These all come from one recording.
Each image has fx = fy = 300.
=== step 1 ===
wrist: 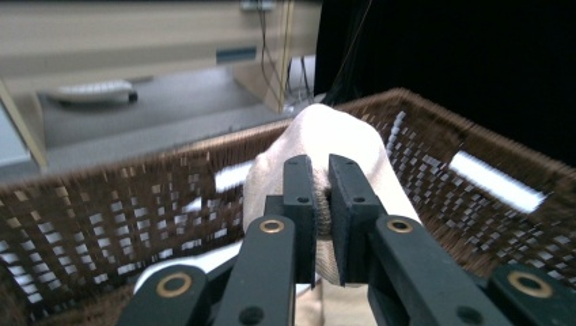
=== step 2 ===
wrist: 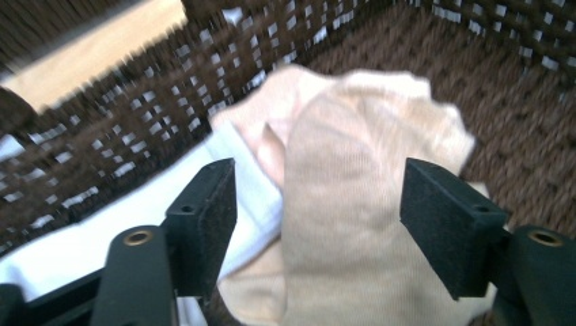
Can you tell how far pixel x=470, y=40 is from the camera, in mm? 185
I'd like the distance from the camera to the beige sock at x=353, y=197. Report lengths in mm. 121
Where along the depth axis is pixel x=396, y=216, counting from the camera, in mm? 117
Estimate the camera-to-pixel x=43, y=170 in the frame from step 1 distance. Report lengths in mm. 1233
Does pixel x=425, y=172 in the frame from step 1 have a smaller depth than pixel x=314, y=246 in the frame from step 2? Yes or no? No
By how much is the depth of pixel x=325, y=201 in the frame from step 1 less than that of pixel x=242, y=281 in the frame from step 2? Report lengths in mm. 32
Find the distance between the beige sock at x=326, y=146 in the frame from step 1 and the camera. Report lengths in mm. 134
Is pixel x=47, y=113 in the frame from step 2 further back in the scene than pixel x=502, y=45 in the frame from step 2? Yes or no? No
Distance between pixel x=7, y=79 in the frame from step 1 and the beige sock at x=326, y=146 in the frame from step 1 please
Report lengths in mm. 1418
